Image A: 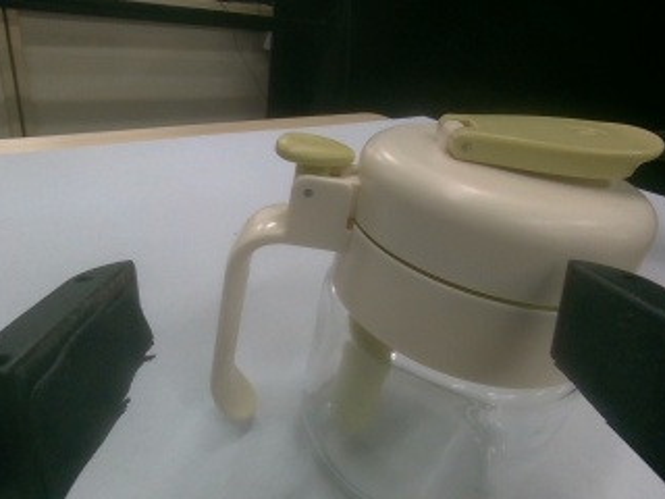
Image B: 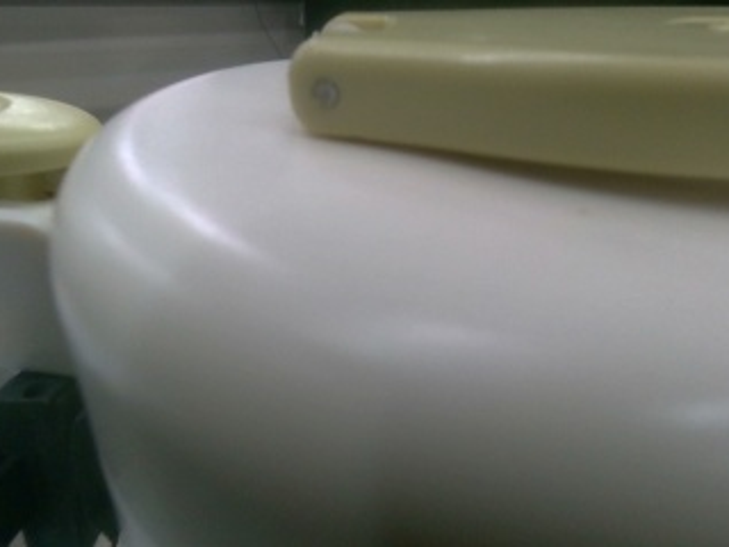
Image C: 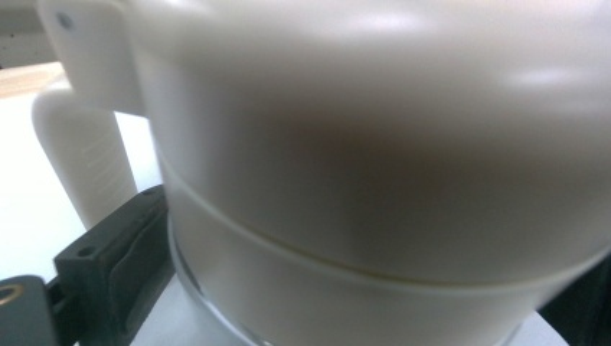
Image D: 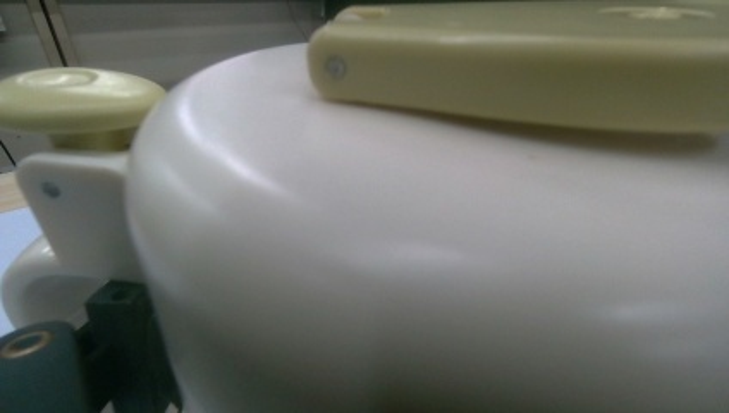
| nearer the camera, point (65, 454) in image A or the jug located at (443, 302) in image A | point (65, 454) in image A |
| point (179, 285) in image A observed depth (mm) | 244 |
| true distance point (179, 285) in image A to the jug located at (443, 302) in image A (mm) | 173 |
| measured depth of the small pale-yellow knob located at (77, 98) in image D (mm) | 63 |
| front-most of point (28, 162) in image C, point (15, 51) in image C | point (28, 162) in image C |
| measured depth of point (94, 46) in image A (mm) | 1320 |
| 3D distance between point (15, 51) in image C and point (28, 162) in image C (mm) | 1236 |
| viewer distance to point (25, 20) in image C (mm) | 1000 |
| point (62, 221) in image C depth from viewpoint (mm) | 135 |
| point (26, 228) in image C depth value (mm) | 133 |
